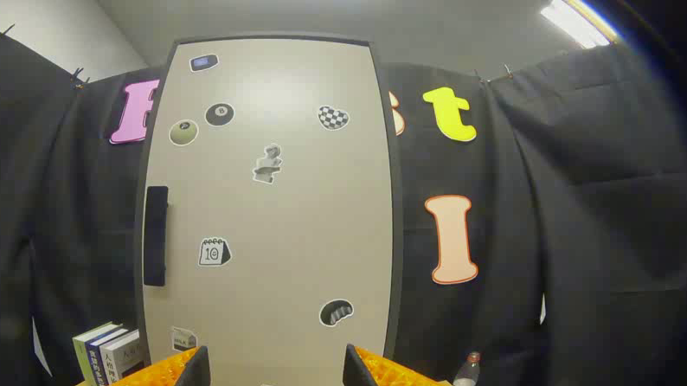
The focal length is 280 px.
The cabinet door at x=269, y=238 has a depth from the camera of 14.2 inches.
Pixel x=244, y=166 has a depth from the camera of 14.7 inches.
Pixel x=292, y=47 has a depth from the camera of 17.3 inches.
Pixel x=375, y=342 has a depth from the camera of 13.9 inches.
Pixel x=309, y=132 has a depth from the camera of 15.9 inches.
Pixel x=517, y=254 has a depth from the camera of 31.3 inches.
